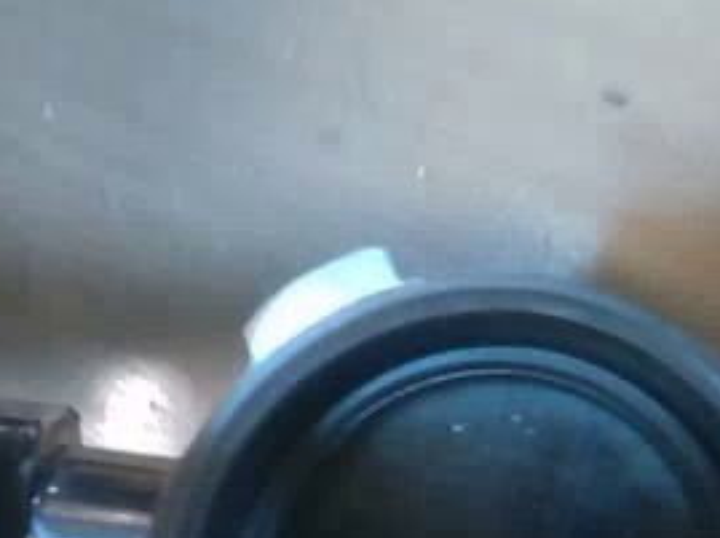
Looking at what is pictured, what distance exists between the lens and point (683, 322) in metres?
0.251

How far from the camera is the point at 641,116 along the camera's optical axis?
0.825ft

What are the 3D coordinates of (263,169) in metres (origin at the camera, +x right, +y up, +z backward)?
(-0.016, 0.016, -0.267)

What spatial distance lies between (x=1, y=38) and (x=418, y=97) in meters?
0.073

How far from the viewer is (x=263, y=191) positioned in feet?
0.878

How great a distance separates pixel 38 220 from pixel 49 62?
27mm

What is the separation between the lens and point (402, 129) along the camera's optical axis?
0.857 ft

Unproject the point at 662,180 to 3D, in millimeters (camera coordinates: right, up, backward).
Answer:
(47, 14, -251)

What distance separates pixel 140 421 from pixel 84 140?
0.156 ft

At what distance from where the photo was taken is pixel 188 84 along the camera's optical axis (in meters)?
0.270

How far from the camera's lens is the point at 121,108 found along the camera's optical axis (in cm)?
27.4

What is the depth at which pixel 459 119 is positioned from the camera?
25.9 centimetres

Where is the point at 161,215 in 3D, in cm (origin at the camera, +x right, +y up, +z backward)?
(-3.3, 0.9, -27.2)

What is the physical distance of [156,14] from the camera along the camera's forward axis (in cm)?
27.1

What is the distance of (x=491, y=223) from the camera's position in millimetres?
258

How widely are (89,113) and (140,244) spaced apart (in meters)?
0.024
